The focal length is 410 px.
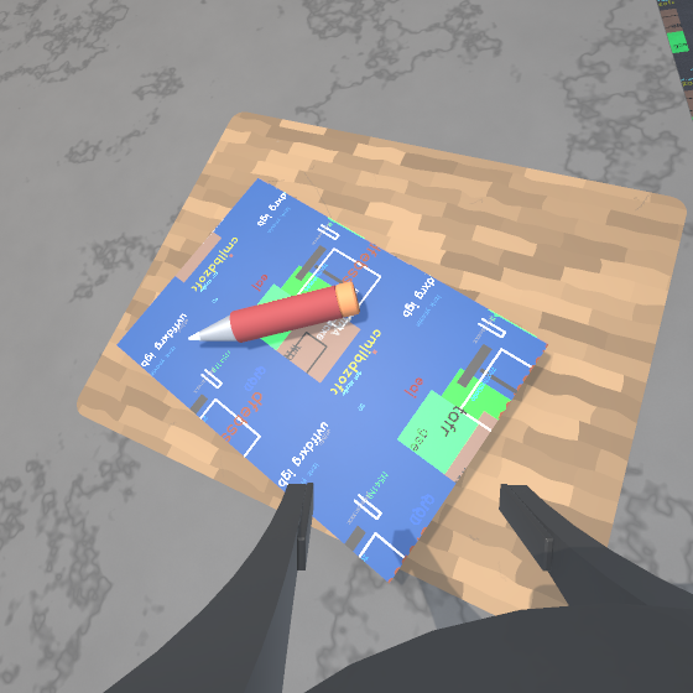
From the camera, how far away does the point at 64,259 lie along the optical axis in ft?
0.995

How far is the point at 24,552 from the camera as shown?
243 mm

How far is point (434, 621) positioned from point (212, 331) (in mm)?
188

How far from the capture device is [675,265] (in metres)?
0.228

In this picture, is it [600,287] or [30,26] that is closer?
[600,287]

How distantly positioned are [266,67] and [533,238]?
0.823 feet

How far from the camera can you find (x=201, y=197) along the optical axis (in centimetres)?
29.5

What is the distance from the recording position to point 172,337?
0.248 meters

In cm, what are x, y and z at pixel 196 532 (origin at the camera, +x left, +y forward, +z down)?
(8.5, 23.0, 10.5)

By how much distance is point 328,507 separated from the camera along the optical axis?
0.670 feet

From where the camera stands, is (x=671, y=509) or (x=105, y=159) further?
(x=105, y=159)

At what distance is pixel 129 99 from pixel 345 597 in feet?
1.328

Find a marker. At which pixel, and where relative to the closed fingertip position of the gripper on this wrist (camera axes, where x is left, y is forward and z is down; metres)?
(285,314), offset (0.051, 0.096, -0.062)

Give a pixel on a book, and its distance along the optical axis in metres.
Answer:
[337,381], 0.222 metres

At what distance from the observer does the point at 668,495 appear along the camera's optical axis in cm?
19.7

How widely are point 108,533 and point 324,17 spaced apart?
0.407 m

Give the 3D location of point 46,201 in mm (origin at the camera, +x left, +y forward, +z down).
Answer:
(239, 324, -116)

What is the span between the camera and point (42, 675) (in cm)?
22.1

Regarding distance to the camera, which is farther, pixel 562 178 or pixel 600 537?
pixel 562 178
